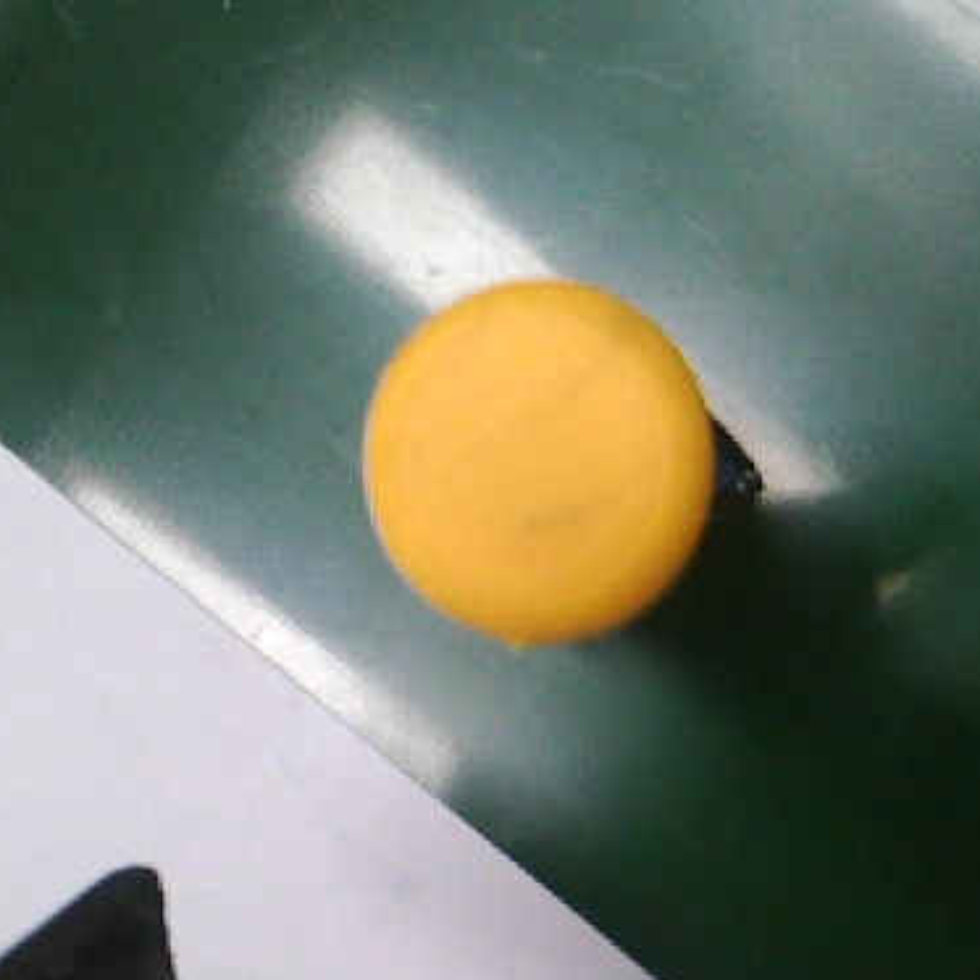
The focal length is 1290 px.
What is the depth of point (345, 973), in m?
0.29
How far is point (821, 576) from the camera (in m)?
0.20
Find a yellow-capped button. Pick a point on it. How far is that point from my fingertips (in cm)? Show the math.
Where the fingertips would meet: pixel (624, 955), depth ~ 11.7 cm
Yellow-capped button: pixel (537, 432), depth ~ 11.4 cm
Ahead = object depth - fingertip depth = 11.4 - 11.7 = -0.3 cm
Right of the fingertips ~ -0.8 cm
Down from the fingertips ~ -4.7 cm
Total distance = sqrt(ahead**2 + right**2 + down**2) = sqrt((-0.3)**2 + (-0.8)**2 + (-4.7)**2) = 4.8 cm
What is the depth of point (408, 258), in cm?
21.2
